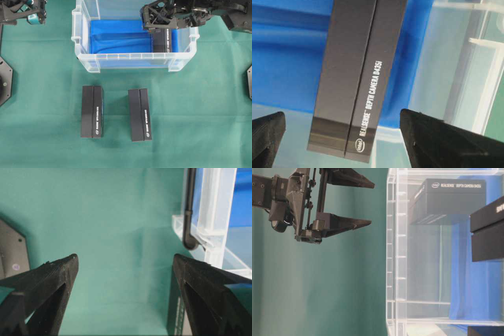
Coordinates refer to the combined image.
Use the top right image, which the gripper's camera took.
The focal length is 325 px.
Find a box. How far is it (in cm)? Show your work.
Position in the image: (359, 66)
Endpoints: (324, 58), (390, 72)
Apparent span = √((390 − 324)² + (72 − 58)²) = 67 px
Physical span ≈ 5.1 cm
Distance = focal length × physical span / apparent span = 325 × 5.1 / 67 = 24.7 cm
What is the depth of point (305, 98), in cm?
34.4
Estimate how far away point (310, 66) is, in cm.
33.5
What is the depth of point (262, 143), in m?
0.131
